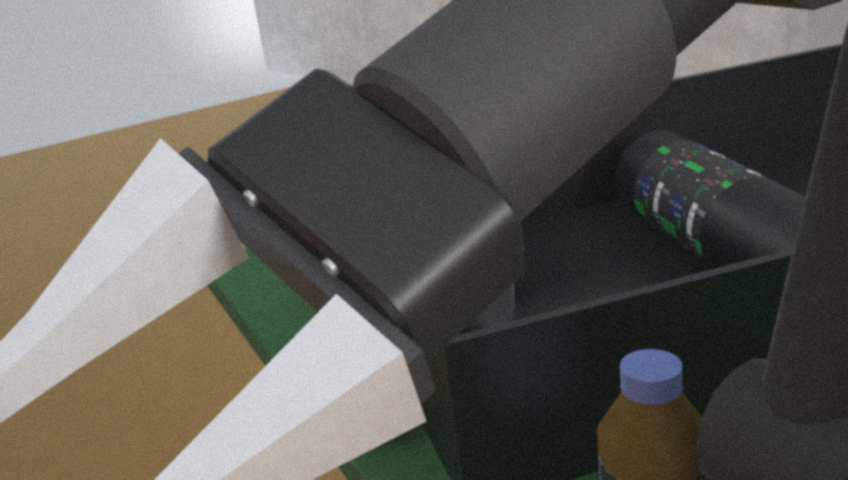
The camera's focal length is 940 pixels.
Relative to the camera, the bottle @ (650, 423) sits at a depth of 46 cm.
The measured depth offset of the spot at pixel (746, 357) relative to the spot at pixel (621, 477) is 13 cm.
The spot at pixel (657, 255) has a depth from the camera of 87 cm.
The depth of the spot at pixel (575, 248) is 90 cm.
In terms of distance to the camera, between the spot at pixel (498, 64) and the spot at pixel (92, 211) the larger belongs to the spot at pixel (92, 211).
